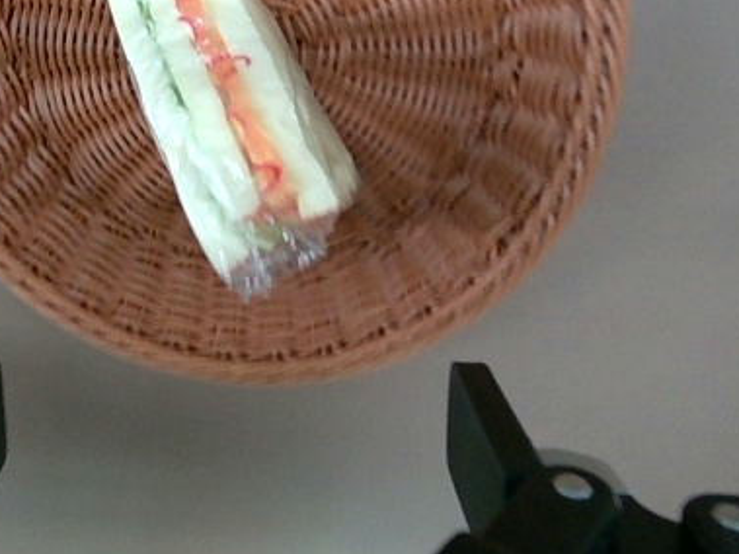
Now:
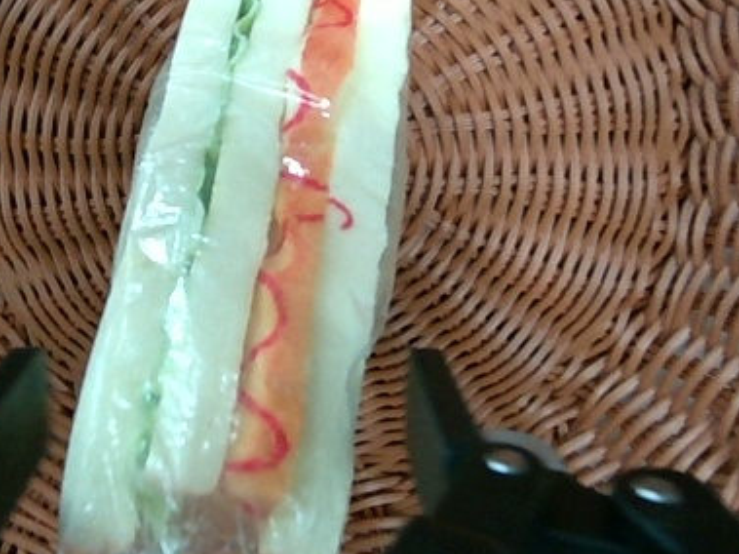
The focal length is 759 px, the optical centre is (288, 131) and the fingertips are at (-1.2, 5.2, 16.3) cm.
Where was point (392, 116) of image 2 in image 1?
out of view
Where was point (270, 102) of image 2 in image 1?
[179, 39]
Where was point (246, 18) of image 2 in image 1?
[143, 10]
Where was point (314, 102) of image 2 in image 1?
[195, 22]
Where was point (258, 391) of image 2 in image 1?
[254, 159]
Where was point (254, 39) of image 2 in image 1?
[154, 17]
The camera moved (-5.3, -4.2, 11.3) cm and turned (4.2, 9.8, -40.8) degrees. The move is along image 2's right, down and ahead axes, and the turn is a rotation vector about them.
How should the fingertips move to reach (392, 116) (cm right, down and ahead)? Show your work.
In image 1: out of view, so can't triangulate
Depth by eye ~ 15.7 cm
Right of the camera = (x - centre x) * depth / focal length = (392 - 288) * 15.7 / 759 = 2.2 cm
Down from the camera = (y - centre y) * depth / focal length = (116 - 131) * 15.7 / 759 = -0.3 cm
From the fingertips = (right, down, depth) - fingertips = (2.2, -0.3, 15.7) - (-1.2, 5.2, 16.3) = (3.4, -5.5, -0.6) cm
Would the fingertips close on that exact spot? no
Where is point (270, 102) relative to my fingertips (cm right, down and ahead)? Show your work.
In image 1: (179, 39)
Lens distortion: small
Corrected for the turn = (179, 39) rotated by (-4.2, -9.8, 40.8) degrees = (126, -6)
Shift in x = 126 - 270 = -144 px
Pixels from centre = 126 - 288 = -162 px
Depth = (focal length * move right - pixels from centre * move ahead) / shift = (759 * (-5.3) - (-162) * 11.3) / (-144) = (-4022.7 - (-1830.6)) / (-144) = -2192.1 / (-144) = 15.2 cm
Right of the camera = (x - centre x) * depth / focal length = (270 - 288) * 15.2 / 759 = -0.4 cm
Down from the camera = (y - centre y) * depth / focal length = (102 - 131) * 15.2 / 759 = -0.6 cm
From the fingertips = (right, down, depth) - fingertips = (-0.4, -0.6, 15.2) - (-1.2, 5.2, 16.3) = (0.8, -5.8, -1.1) cm
Would the fingertips close on that exact spot? no
